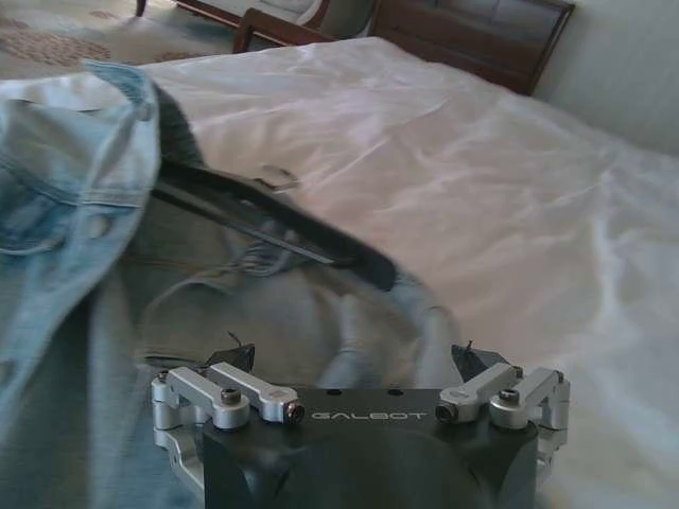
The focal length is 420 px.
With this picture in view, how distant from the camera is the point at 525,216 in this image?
616 millimetres

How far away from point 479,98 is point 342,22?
2.189 meters

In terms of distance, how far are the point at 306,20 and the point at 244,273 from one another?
9.283 feet

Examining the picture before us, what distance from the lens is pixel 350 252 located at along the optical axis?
1.112ft

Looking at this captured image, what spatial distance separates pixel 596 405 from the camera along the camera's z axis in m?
0.363

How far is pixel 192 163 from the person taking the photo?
1.531ft

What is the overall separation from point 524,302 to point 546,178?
1.431ft

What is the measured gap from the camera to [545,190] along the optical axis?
72.9cm

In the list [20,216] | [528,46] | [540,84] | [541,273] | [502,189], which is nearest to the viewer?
[20,216]

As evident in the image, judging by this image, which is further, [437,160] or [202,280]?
[437,160]

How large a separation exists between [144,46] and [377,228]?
3030mm

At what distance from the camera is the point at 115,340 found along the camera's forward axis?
0.273 m

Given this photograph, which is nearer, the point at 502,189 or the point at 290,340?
the point at 290,340

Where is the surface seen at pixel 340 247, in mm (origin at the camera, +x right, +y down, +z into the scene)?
(5, -8, 348)

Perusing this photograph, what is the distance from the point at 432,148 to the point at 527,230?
0.245 metres

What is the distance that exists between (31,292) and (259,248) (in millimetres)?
177

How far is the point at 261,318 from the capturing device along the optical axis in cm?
33.7

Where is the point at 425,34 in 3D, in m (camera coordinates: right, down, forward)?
(0.593, -1.441, 2.668)

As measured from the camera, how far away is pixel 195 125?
0.594 m

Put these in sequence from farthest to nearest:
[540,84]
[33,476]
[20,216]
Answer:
1. [540,84]
2. [20,216]
3. [33,476]

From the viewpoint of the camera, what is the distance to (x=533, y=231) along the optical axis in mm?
584

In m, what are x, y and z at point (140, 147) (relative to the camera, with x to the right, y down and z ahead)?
(-0.166, -0.093, 0.353)

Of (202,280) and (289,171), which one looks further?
(289,171)
